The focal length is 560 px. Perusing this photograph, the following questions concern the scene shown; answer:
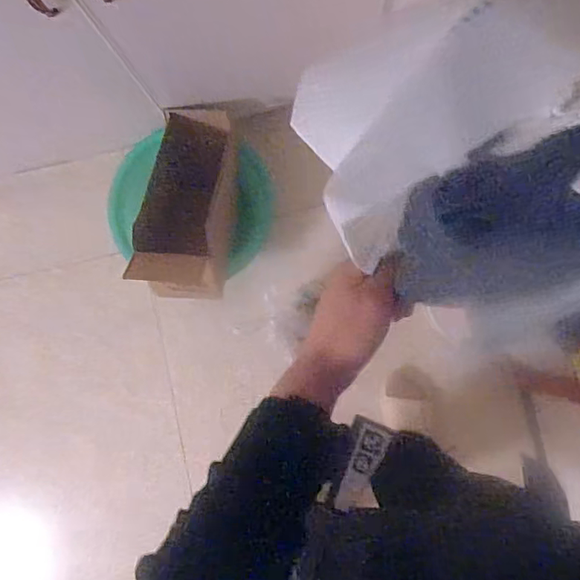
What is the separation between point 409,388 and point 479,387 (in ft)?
0.518

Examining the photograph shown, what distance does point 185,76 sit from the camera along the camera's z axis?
108.7 cm

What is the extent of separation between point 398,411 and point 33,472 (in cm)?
117.2

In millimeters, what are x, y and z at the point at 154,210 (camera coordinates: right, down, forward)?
(-264, -154, 1083)

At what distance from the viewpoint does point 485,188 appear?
34.3cm

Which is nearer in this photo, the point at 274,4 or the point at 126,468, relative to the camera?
the point at 274,4

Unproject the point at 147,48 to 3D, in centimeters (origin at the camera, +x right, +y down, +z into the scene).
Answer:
(-26.2, -44.4, 102.2)

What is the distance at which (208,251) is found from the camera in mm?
1180

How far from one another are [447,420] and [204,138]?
0.832m

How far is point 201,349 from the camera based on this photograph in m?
1.353

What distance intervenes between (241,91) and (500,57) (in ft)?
2.939

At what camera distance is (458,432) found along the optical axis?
128.9 cm

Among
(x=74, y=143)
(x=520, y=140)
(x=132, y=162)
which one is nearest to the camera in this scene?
(x=520, y=140)

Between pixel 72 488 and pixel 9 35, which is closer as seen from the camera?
pixel 9 35

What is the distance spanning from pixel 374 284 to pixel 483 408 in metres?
0.986

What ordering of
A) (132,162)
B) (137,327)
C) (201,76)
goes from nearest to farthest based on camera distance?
1. (201,76)
2. (132,162)
3. (137,327)

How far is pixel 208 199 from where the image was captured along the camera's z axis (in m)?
1.171

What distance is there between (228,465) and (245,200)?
909 mm

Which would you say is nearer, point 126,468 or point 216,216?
point 216,216

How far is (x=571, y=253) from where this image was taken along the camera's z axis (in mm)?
342

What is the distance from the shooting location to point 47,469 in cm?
170.4

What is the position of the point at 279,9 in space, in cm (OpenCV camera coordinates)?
(-2.2, -57.4, 113.8)

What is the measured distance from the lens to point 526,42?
356mm
